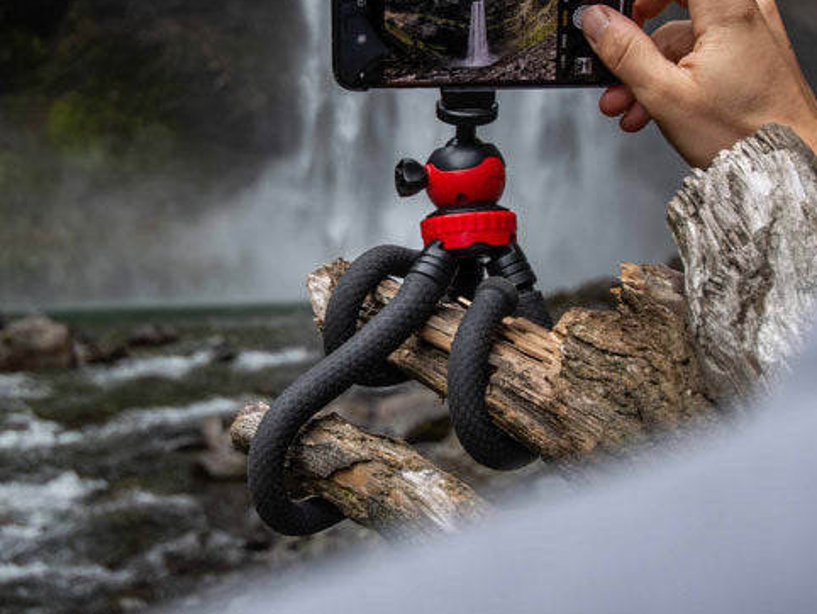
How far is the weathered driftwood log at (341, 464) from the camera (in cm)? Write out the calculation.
Endpoints: (238, 413), (458, 522)
Physical size ≈ 26.3 cm
Size in pixels = √((458 - 238)² + (522 - 413)²) = 246 px
Focal length ≈ 1050 px
Depth = focal length × physical size / size in pixels = 1050 × 26.3 / 246 = 112.3 cm
